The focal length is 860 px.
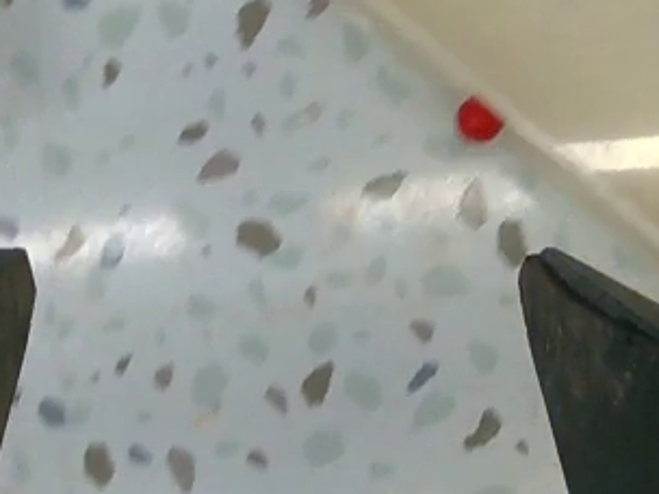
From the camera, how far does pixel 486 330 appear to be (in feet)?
1.24

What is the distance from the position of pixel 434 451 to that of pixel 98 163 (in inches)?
8.00

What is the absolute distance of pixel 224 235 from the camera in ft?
1.30

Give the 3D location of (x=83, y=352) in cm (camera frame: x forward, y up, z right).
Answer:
(40.4, -4.9, -11.7)

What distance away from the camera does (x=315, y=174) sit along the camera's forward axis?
0.39 metres

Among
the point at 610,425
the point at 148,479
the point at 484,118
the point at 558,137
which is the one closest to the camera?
the point at 610,425

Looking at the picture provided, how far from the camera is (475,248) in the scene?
37.9cm

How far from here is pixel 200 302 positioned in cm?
39.6

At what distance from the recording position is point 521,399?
0.38 metres

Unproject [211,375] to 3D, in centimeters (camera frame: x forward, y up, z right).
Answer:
(39.5, -5.8, -5.5)

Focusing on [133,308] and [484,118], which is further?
[133,308]

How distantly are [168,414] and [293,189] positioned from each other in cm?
11.9

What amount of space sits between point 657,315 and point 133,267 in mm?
318

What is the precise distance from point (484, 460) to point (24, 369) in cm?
21.6

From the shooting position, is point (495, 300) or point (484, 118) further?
point (495, 300)

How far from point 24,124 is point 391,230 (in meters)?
0.19

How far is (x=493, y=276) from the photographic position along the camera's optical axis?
37.8 cm

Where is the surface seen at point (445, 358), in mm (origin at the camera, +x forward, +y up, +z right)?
(381, -48, 50)

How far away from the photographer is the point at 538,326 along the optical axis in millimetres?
145

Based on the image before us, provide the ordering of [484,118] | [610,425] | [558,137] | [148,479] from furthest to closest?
[148,479]
[558,137]
[484,118]
[610,425]

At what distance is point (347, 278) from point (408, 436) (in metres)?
0.07

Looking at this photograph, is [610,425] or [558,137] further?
[558,137]

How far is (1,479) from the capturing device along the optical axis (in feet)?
1.34
